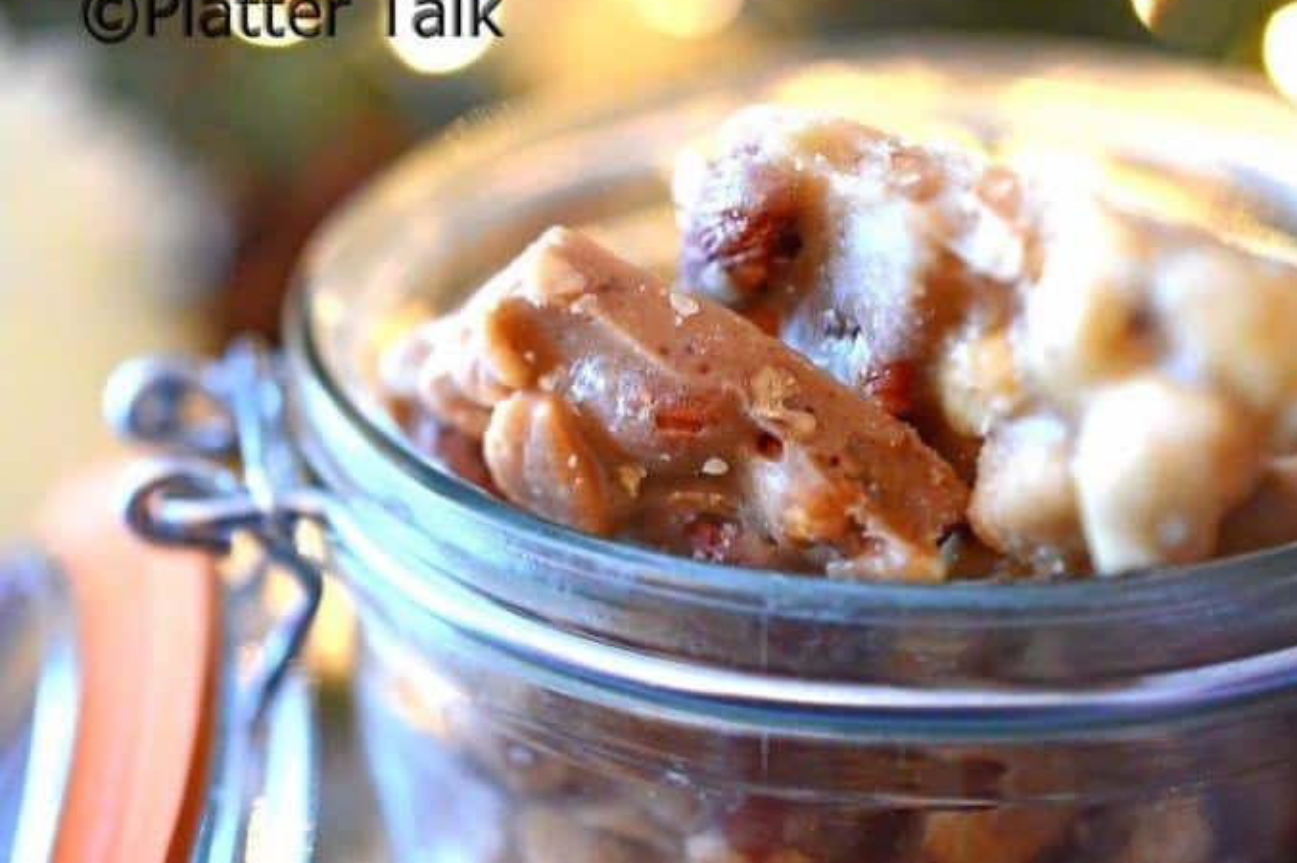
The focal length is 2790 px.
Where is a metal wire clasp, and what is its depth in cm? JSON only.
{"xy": [221, 491], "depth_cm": 23.4}
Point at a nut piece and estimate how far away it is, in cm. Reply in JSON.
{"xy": [1027, 332], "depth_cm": 18.8}
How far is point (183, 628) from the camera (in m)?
0.239
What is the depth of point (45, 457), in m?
0.351
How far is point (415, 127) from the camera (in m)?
0.345
